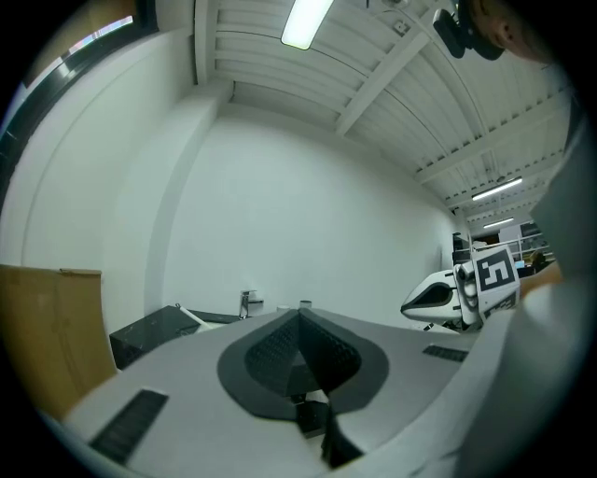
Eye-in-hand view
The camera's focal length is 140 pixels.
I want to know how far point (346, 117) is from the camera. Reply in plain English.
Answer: Point (346, 117) has a depth from the camera of 141 cm.
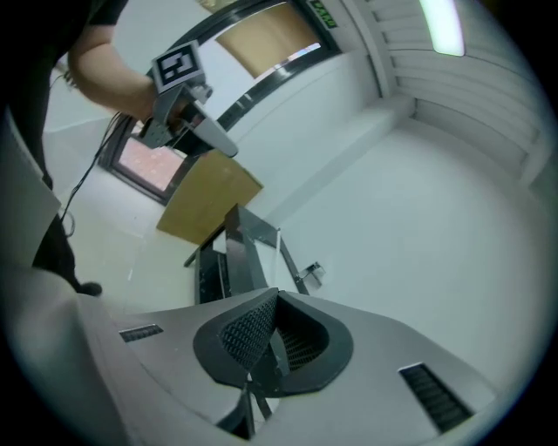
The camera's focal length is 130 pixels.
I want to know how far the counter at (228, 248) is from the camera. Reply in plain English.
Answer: The counter at (228, 248) has a depth from the camera of 93 cm.
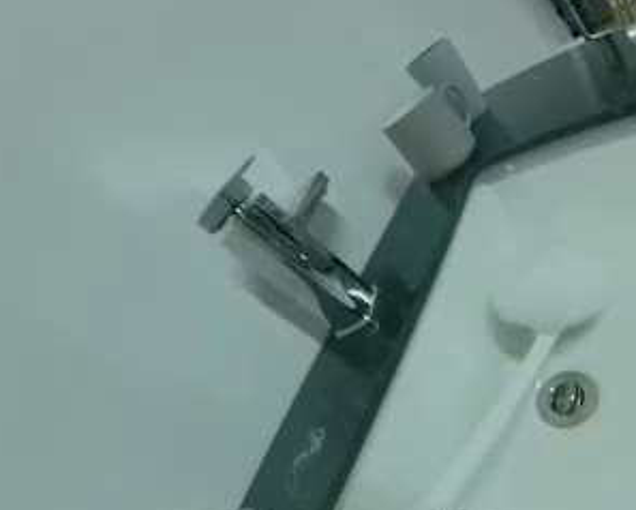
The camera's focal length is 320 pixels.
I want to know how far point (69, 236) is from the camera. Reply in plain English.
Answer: Point (69, 236) has a depth from the camera of 29 cm.
